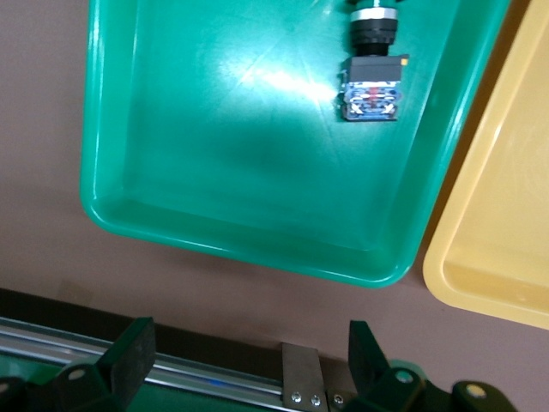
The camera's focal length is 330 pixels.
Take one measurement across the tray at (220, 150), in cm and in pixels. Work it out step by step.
Physical size ≈ 25.5 cm
Edge pixels: (83, 143), (455, 143)
Size in pixels = 455 - 83 = 372 px
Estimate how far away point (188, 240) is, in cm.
24.6
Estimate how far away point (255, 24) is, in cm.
22.7
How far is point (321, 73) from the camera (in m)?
0.23
